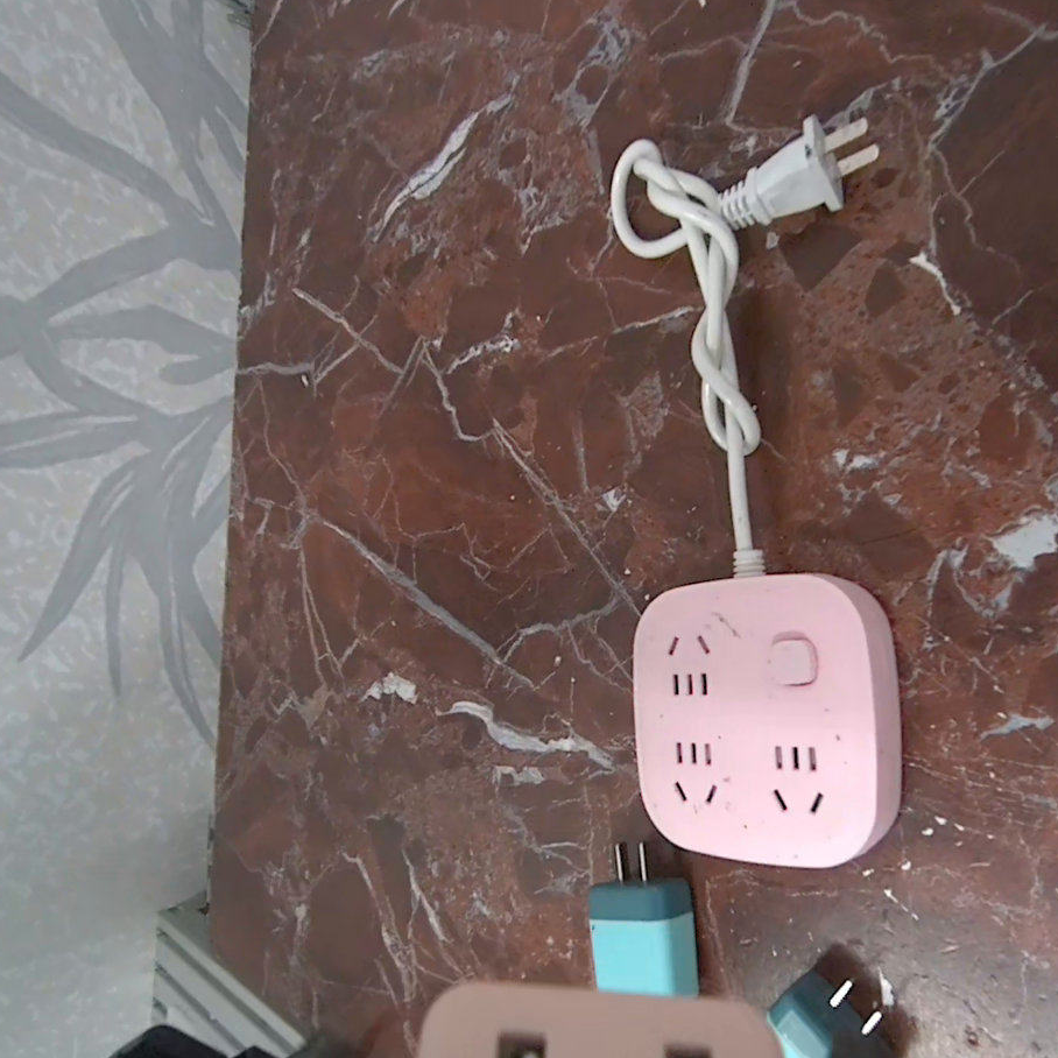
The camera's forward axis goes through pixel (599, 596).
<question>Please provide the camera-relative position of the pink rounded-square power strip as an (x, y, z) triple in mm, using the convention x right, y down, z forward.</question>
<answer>(68, 35, 286)</answer>
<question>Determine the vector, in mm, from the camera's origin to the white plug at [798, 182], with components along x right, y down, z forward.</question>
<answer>(80, -148, 285)</answer>
